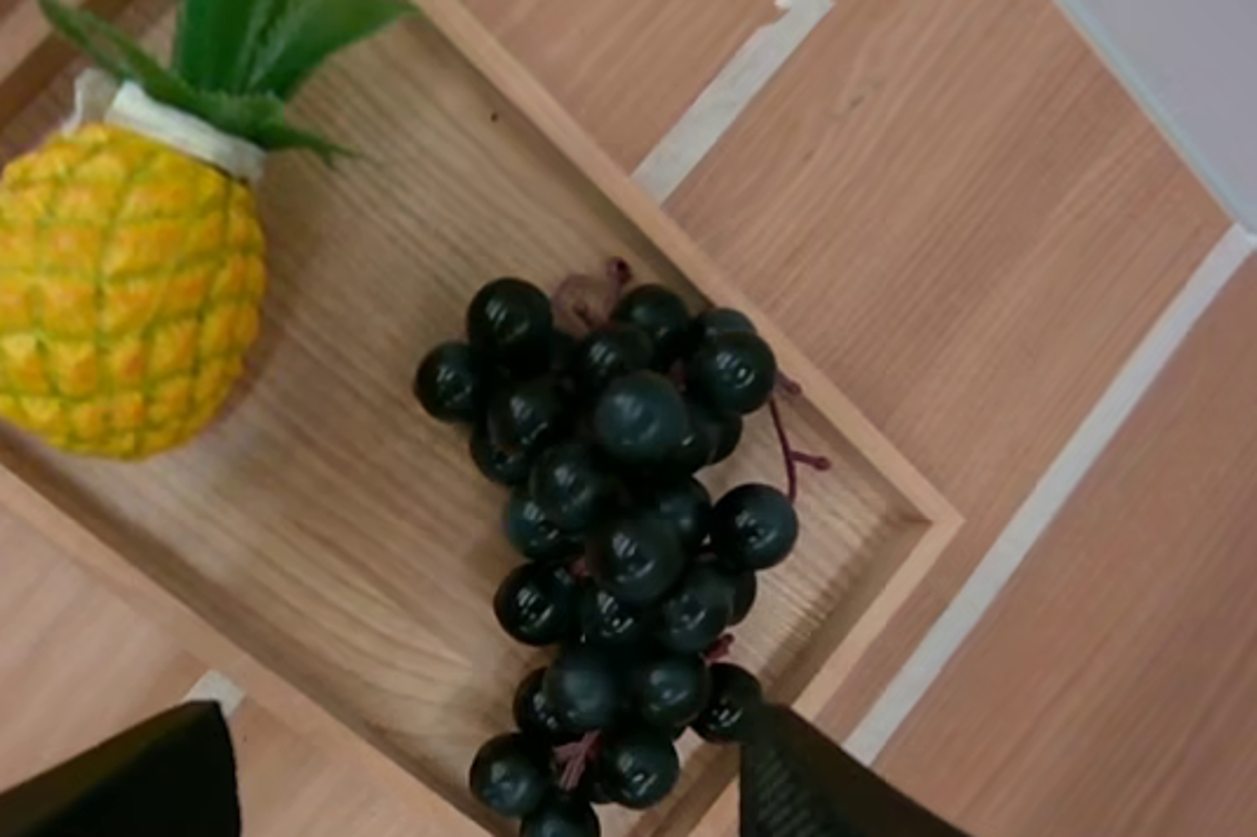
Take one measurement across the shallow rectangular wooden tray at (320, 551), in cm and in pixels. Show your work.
Real size ≈ 15.8 cm
Edge pixels: (185, 646), (571, 125)
Apparent size = √((571 - 185)² + (646 - 125)²) = 648 px
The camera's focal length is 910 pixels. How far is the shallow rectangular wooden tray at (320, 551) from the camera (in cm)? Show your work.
Depth = focal length · real size / apparent size = 910 · 15.8 / 648 = 22.2 cm
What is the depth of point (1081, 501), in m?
0.30
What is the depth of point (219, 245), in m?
0.18
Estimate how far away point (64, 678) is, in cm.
23.1
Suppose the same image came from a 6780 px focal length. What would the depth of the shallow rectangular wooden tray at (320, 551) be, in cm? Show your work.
Depth = focal length · real size / apparent size = 6780 · 15.8 / 648 = 165.3 cm
